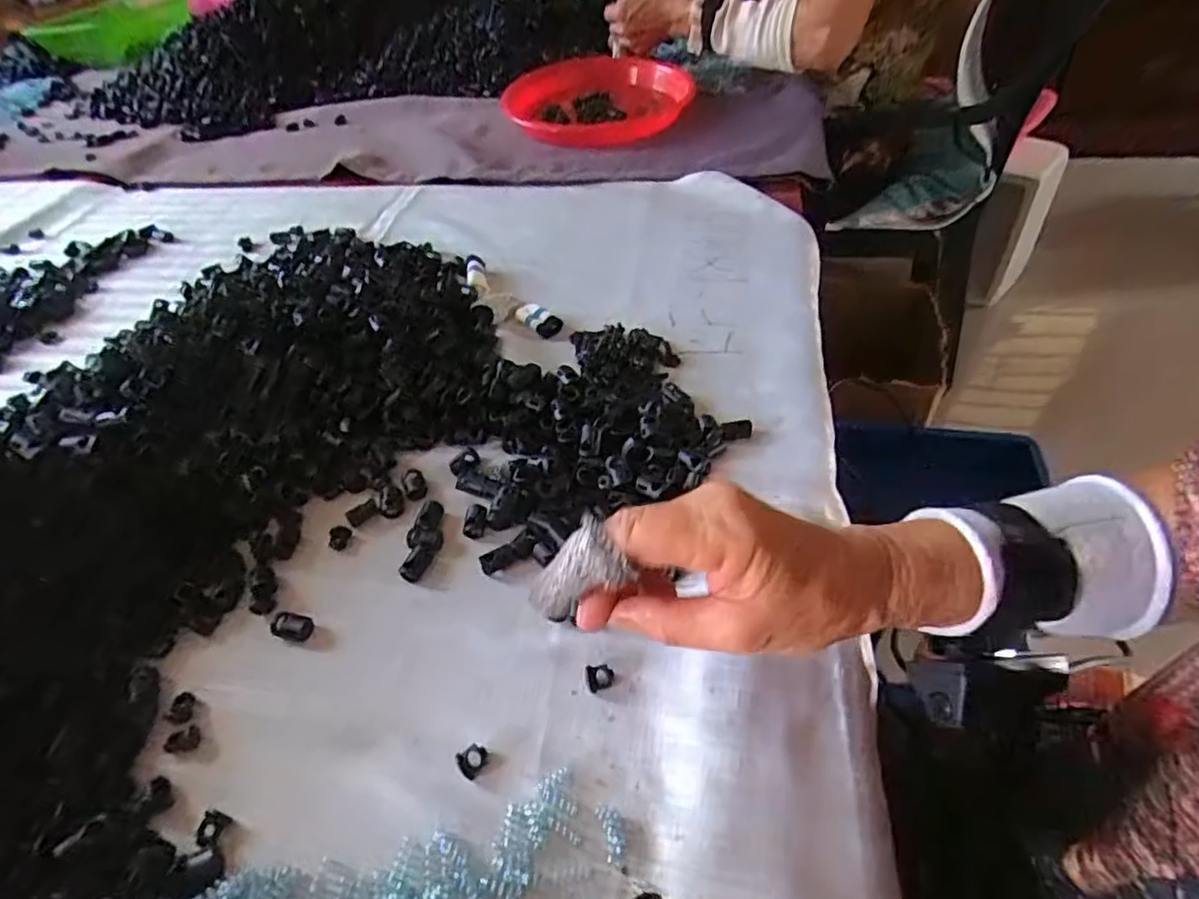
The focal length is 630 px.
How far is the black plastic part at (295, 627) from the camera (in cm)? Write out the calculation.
Edge pixels: (269, 626), (315, 626)
Actual size ≈ 2.5 cm
Apparent size = 315 - 269 = 46 px
Depth = focal length × actual size / apparent size = 630 × 2.5 / 46 = 34.2 cm
